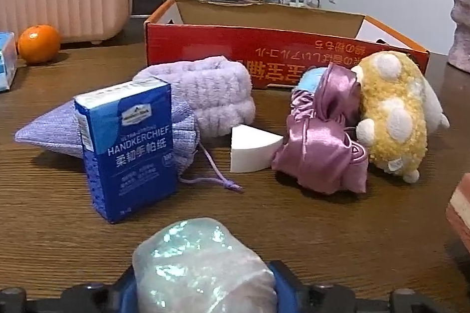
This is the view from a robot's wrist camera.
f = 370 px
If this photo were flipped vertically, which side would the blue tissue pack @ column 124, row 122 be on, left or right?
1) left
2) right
1)
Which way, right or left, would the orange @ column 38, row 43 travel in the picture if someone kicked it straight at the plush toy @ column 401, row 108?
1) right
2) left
1)
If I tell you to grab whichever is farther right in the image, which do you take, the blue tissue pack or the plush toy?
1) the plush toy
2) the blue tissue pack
1)
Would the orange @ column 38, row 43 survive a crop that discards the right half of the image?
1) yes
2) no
1)
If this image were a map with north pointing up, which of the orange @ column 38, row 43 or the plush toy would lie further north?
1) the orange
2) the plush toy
1)
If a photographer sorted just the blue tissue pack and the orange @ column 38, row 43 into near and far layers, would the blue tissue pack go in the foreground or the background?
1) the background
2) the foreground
2)
